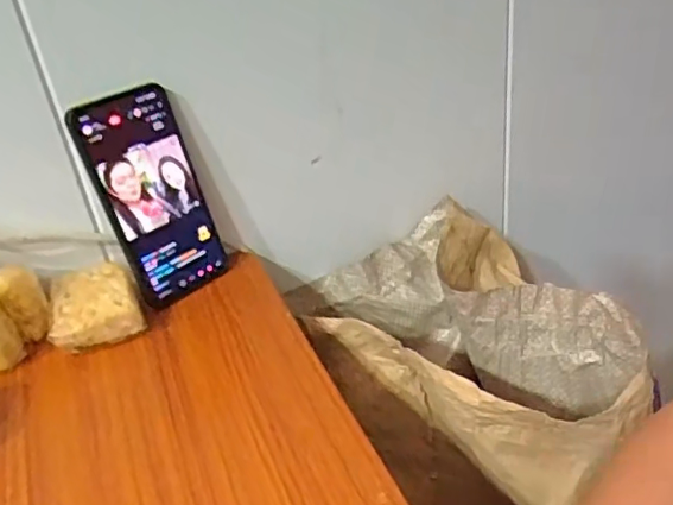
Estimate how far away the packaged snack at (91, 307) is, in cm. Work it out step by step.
Opposite edges: (49, 319), (146, 319)
Physical size across the view ≈ 7.6 cm
Size in the image = 146 − 49 = 97 px
Focal length ≈ 670 px
Depth = focal length × physical size ÷ size in the image = 670 × 7.6 ÷ 97 = 52.5 cm
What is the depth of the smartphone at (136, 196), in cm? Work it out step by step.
Opposite edges: (111, 94), (186, 294)
Physical size across the view ≈ 17.0 cm
Size in the image = √((186 − 111)² + (294 − 94)²) = 214 px
Depth = focal length × physical size ÷ size in the image = 670 × 17.0 ÷ 214 = 53.2 cm
